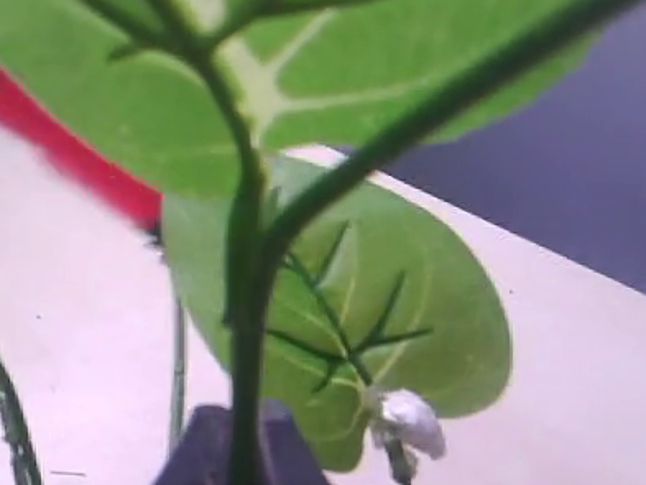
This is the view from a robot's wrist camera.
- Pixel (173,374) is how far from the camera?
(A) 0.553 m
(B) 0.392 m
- (B) 0.392 m
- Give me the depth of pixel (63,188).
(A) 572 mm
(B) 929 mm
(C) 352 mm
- (A) 572 mm
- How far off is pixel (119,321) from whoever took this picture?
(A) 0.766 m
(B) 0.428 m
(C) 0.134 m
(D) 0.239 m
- (B) 0.428 m
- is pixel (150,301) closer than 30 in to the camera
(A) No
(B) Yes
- (B) Yes
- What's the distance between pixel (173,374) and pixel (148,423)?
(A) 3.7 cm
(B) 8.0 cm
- (A) 3.7 cm
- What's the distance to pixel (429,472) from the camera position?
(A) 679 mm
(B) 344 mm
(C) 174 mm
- (B) 344 mm
